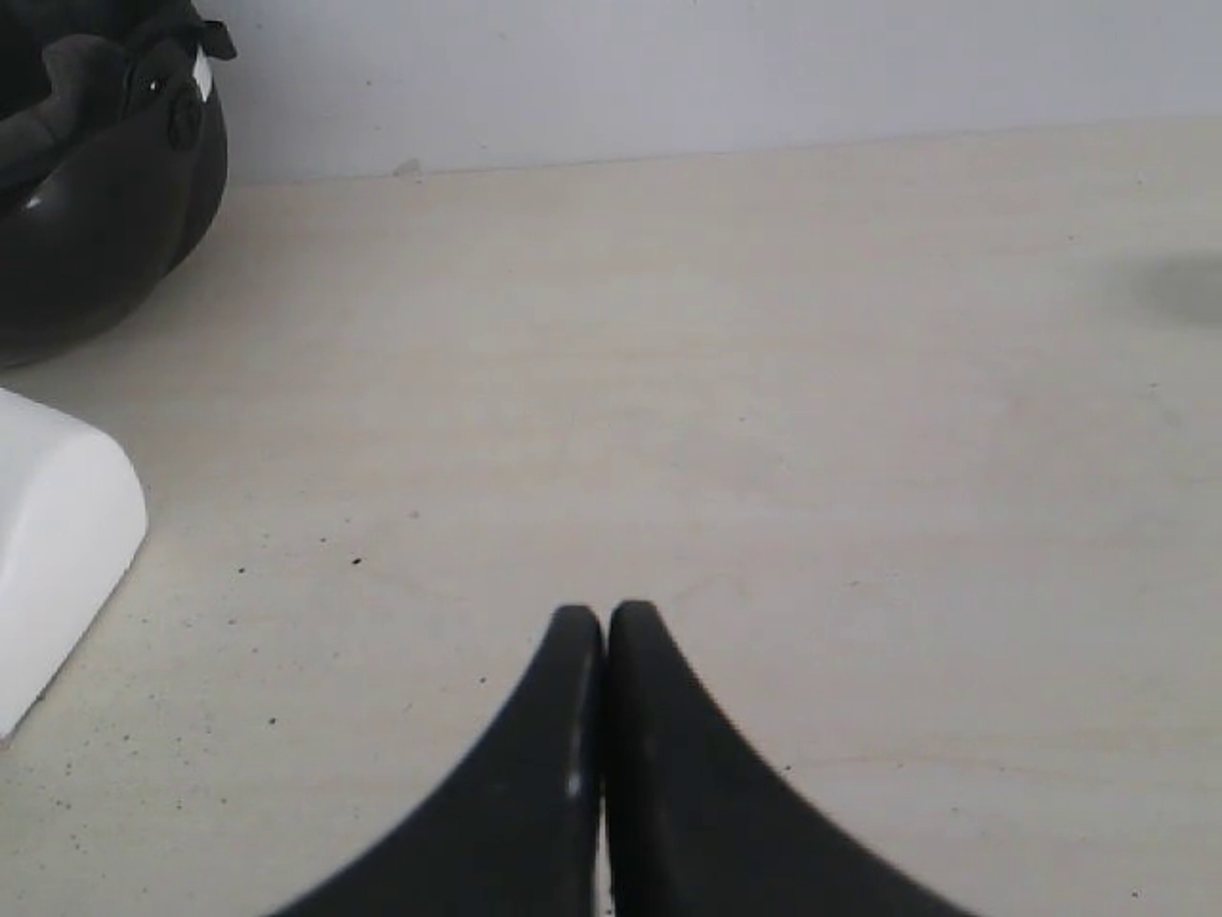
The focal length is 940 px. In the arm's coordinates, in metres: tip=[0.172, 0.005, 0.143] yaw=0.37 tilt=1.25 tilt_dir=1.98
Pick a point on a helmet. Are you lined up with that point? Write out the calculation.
Helmet: pixel (96, 191)
Spot straight below the gripper: below the image
Offset right in the image: about -0.237 m
Offset up in the image: about 0.329 m
Image right, in the arm's axes = (cos(yaw), sin(yaw)) = (cos(0.37), sin(0.37)) = (0.932, 0.362)
Image up, in the arm's axes = (-sin(yaw), cos(yaw)) = (-0.362, 0.932)
Move = offset right * image right + offset up * image up = -0.237 * (0.932, 0.362) + 0.329 * (-0.362, 0.932) = (-0.340, 0.221) m
New position = tip + move = (0.172, 0.005) + (-0.340, 0.221) = (-0.168, 0.226) m
Length of the move = sqrt((-0.340)^2 + 0.221^2) = 0.406 m
Lined up (within 0.02 m)? 0.406 >= 0.02, so no
